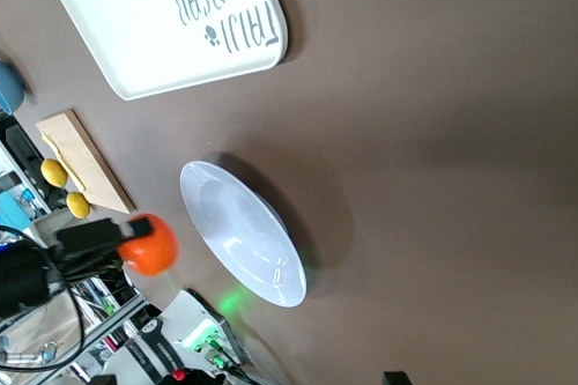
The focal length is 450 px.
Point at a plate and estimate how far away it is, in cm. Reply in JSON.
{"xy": [238, 226], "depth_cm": 60.2}
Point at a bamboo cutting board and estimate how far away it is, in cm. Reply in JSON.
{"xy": [64, 132], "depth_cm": 95.0}
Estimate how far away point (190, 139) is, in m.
0.573
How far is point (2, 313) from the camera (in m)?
0.449
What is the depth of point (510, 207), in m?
0.290
